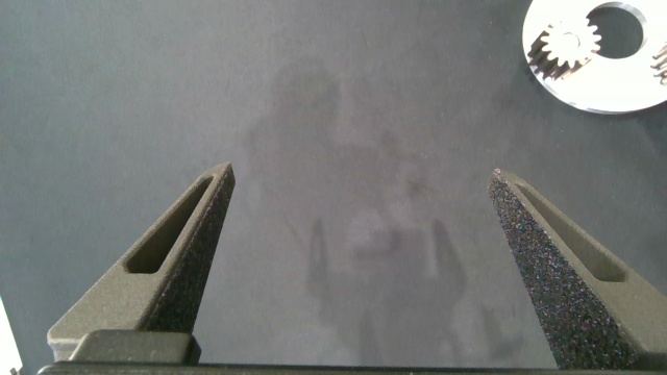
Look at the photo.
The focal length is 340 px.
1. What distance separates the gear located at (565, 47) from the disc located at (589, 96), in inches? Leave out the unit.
2.1
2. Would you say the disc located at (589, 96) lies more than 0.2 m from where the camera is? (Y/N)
Y
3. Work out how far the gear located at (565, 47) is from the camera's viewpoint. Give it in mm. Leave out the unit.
250
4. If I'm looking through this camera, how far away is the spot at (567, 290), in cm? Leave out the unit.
8.2
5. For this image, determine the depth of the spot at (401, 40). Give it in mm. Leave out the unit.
304
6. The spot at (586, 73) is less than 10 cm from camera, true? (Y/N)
N
